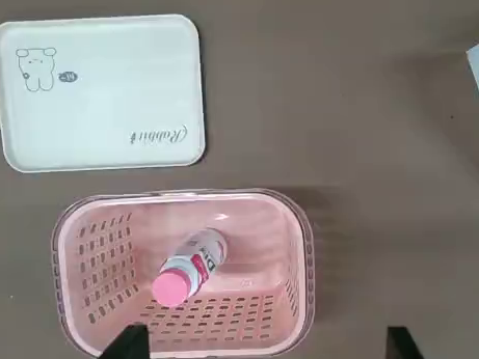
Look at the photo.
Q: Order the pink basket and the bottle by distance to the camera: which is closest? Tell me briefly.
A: Looks like the bottle.
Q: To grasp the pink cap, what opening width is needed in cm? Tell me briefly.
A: Something like 4 cm.
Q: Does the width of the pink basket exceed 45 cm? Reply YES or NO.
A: NO
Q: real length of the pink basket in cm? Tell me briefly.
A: Probably 30 cm.
